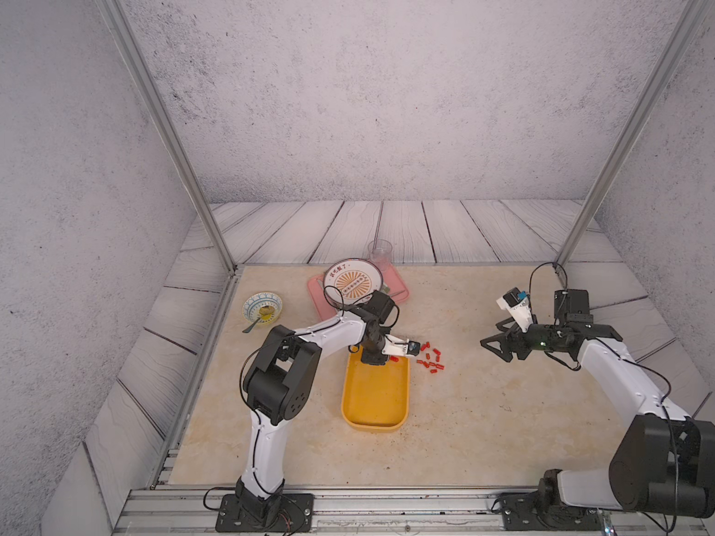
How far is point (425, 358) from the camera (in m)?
0.995
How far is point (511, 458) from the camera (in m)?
0.823
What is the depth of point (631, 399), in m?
0.476
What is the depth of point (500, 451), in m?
0.832
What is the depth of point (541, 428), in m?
0.871
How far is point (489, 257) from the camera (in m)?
1.261
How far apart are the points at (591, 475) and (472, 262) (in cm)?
81.9
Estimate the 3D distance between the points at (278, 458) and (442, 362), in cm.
52.5
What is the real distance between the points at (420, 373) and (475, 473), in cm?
27.3
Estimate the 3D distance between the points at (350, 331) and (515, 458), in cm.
51.6
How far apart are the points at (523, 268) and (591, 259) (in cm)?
20.8
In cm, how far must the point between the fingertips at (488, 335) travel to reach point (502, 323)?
4.8
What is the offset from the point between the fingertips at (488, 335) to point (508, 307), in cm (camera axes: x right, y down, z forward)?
1.7, -7.1, -8.4
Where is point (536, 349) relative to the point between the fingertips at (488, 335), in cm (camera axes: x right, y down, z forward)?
7.2, 1.8, -10.0
